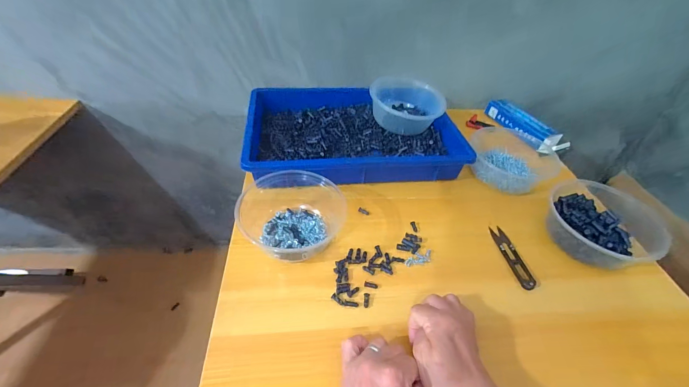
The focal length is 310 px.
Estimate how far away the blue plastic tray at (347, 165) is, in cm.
57.8
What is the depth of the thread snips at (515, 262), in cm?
43.0
